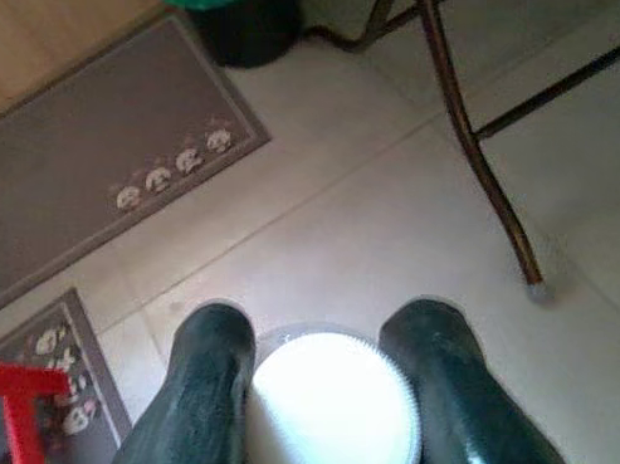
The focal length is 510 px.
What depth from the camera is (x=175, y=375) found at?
6.9cm

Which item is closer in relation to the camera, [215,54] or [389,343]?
[389,343]

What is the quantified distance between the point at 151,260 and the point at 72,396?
0.799 feet

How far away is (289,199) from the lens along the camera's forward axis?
844 mm

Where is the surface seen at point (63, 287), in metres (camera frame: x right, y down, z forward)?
(-0.422, 0.095, 0.855)

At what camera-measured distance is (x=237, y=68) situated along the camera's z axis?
985 mm

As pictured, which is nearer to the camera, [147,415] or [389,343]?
[147,415]

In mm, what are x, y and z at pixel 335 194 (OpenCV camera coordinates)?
(40, -60, 832)

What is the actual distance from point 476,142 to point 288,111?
1.219ft

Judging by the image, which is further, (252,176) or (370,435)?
(252,176)

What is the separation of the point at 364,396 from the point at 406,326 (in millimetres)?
17

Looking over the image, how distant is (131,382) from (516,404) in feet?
2.639

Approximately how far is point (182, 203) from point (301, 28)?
0.395 metres

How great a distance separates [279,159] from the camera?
87.7cm

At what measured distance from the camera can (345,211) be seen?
81.6 cm

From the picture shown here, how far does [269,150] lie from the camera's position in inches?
35.12

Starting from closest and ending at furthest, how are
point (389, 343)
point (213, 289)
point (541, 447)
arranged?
point (541, 447) → point (389, 343) → point (213, 289)

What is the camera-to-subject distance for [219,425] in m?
0.061

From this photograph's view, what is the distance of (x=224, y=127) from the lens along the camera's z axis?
0.916 metres

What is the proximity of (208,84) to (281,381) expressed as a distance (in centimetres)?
94.6

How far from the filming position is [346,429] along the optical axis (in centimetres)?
7.2

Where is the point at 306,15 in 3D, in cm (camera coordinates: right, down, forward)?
(-0.8, -41.2, 99.2)

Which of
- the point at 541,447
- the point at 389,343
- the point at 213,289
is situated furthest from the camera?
the point at 213,289
